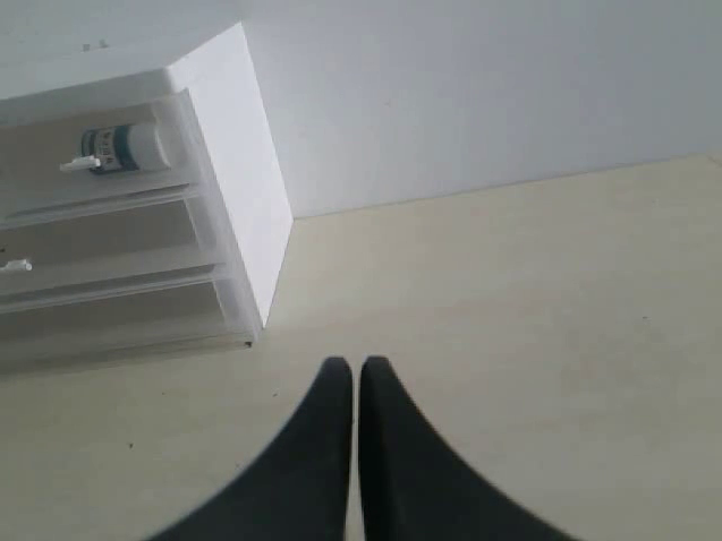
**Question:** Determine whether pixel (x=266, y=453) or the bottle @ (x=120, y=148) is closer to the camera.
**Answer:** pixel (x=266, y=453)

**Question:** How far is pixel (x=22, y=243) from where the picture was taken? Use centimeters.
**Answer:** 46.5 centimeters

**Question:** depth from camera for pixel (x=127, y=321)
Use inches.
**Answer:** 20.0 inches

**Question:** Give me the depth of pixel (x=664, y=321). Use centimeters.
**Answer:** 43.4 centimeters

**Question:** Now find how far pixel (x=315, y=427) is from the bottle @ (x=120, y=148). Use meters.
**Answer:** 0.388 meters

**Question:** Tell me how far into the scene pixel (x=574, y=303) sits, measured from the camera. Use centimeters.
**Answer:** 47.2 centimeters

